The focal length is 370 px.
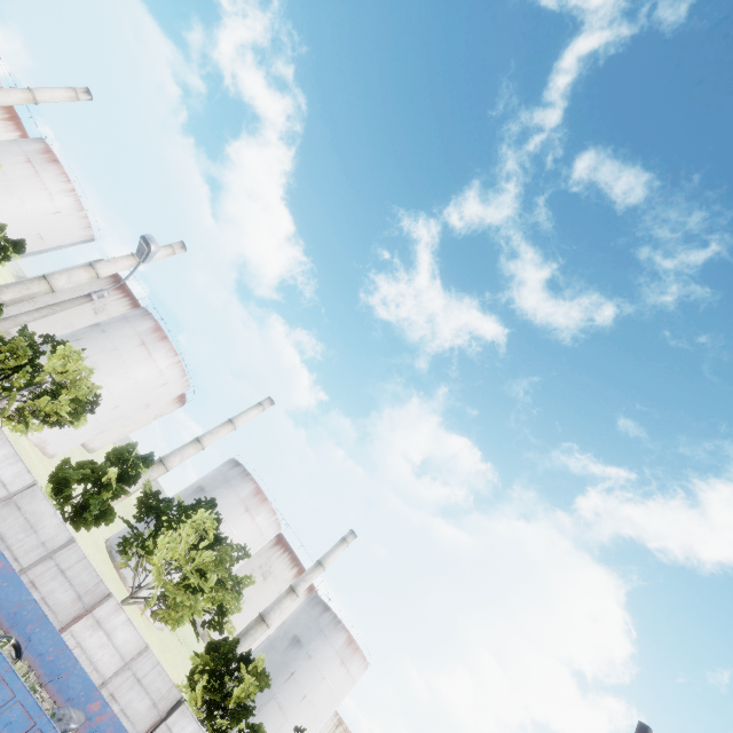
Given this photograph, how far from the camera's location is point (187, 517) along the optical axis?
22.2m

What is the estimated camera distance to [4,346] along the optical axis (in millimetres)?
17453

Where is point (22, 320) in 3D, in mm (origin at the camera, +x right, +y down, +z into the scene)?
(-9075, -1223, 9664)

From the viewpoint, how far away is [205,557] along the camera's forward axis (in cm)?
2058

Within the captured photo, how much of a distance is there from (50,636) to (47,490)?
27.5ft

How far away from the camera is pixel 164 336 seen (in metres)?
47.3

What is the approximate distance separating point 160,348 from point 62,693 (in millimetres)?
39274

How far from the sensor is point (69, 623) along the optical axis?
15906 mm

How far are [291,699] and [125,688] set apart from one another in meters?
40.7

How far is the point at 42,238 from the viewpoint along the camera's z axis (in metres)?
46.9

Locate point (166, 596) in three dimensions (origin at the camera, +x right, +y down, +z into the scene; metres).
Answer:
(-11.30, 12.98, 20.72)

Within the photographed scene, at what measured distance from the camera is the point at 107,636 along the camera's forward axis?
54.1ft

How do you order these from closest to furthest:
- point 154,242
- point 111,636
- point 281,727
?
point 154,242 → point 111,636 → point 281,727

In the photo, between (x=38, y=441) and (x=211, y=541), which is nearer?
(x=211, y=541)

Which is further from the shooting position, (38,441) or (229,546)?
(38,441)

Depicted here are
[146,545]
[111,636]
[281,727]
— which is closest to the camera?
[111,636]

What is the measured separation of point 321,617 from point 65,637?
44.8 m

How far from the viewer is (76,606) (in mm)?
16109

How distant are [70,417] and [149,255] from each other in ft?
54.0

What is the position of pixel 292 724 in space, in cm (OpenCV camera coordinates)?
(-916, 4437, 4544)

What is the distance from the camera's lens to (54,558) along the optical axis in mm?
16078

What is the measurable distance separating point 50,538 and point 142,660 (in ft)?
23.0
